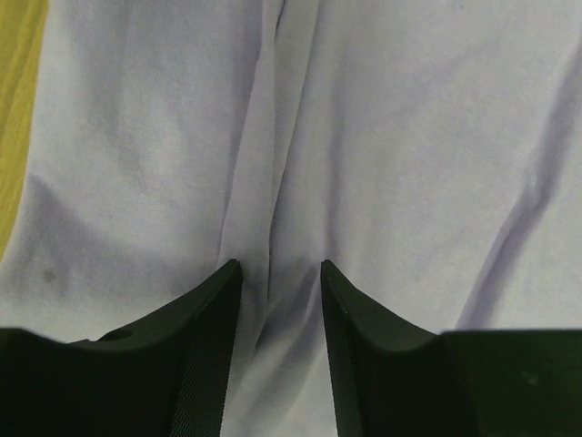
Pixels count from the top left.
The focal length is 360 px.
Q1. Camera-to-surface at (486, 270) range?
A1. About 7.0 inches

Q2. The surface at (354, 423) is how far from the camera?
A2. About 2.9 inches

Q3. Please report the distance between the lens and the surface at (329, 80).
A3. About 5.9 inches

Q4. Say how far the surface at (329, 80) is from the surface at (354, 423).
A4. About 5.0 inches

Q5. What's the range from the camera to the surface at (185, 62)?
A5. About 5.5 inches

